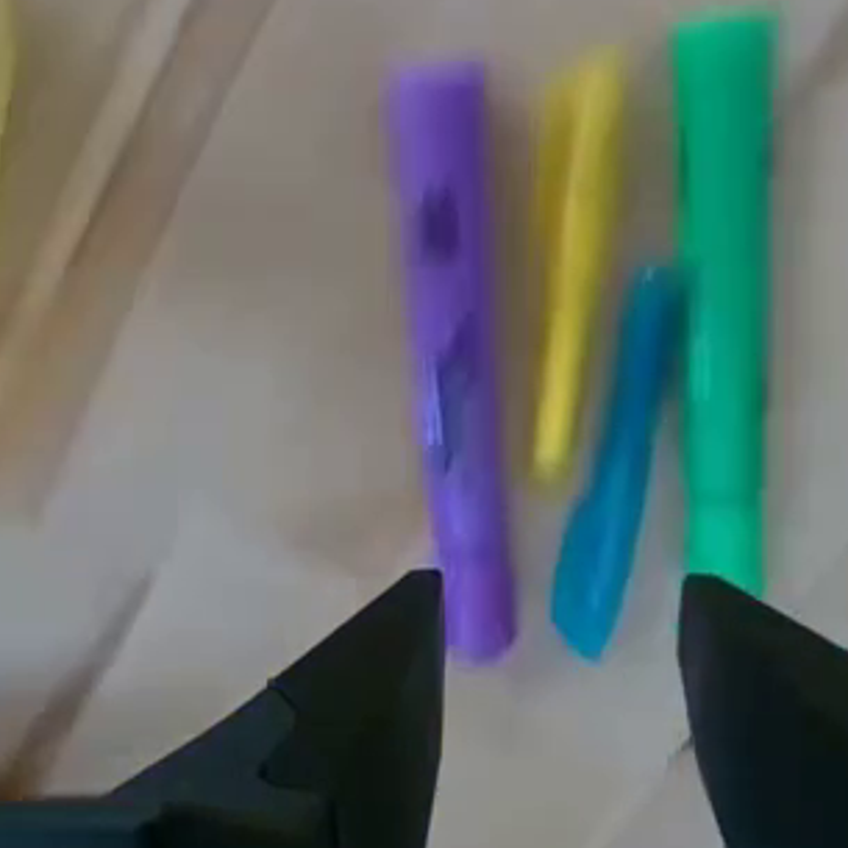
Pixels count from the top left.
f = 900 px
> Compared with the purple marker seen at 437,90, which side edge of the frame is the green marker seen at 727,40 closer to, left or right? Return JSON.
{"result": "right"}
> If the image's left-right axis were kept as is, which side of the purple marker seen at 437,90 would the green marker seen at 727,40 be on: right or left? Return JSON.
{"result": "right"}
